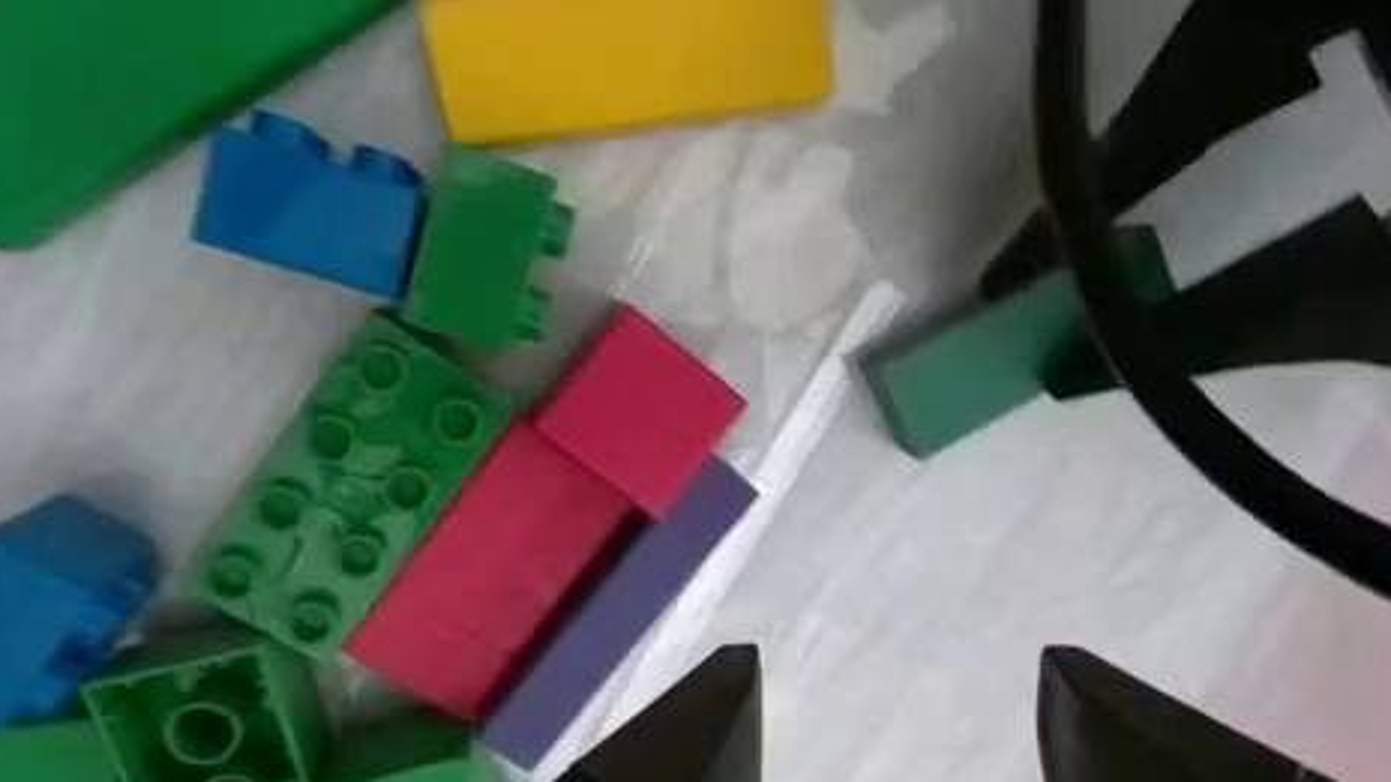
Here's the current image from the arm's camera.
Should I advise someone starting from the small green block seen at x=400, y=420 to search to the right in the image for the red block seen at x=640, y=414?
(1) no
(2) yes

2

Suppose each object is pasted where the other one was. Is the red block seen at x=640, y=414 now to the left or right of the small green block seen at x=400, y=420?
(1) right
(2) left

2

